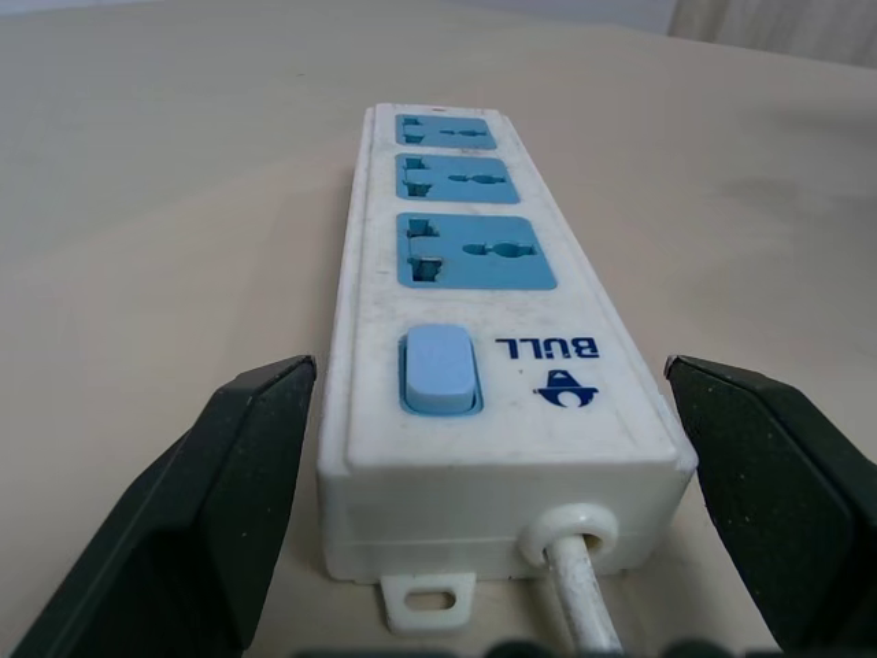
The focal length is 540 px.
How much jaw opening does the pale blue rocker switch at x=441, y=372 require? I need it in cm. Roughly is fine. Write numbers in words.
one centimetre
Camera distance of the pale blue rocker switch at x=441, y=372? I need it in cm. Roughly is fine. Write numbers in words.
eight centimetres
